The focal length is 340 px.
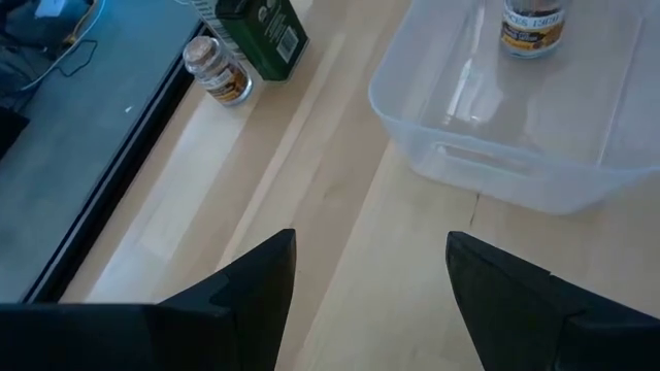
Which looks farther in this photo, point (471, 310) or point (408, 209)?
point (408, 209)

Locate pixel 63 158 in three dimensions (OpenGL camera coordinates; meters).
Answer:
(-1.553, 0.177, -1.902)

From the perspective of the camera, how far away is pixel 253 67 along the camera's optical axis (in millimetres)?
345

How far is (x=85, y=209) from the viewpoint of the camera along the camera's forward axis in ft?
1.064

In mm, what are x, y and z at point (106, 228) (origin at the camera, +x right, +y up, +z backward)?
(-224, -39, -327)

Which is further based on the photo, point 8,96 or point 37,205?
point 8,96

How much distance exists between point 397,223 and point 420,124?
82 millimetres

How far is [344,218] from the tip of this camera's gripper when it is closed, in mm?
141

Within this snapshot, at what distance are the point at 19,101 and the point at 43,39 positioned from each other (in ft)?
1.620

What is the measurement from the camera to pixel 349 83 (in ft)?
0.978

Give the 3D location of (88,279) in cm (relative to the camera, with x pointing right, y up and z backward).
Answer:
(-23.0, -8.5, -31.0)

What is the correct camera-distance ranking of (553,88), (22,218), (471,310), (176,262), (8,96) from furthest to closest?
(8,96) > (22,218) > (176,262) > (553,88) > (471,310)

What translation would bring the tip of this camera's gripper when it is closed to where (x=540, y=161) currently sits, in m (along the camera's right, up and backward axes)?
(0.090, 0.032, -0.049)

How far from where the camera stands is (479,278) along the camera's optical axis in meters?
0.084

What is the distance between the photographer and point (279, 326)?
88 millimetres

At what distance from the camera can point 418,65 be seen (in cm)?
28.2

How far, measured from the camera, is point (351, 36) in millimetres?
319

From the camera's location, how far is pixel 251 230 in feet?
0.897

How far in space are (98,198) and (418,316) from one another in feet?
1.028

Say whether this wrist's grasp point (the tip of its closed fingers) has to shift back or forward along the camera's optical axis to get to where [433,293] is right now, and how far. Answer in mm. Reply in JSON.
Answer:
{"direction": "forward", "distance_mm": 103}

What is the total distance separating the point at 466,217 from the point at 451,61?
0.134m

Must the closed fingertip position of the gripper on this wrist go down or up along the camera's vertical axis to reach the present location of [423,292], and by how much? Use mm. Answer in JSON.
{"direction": "down", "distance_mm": 48}

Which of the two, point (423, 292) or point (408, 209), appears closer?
point (423, 292)

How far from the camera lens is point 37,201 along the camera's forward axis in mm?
1833

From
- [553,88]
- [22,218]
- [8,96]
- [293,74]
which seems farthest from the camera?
[8,96]

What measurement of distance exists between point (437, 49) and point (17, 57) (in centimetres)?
318.6

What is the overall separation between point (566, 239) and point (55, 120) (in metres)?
2.721
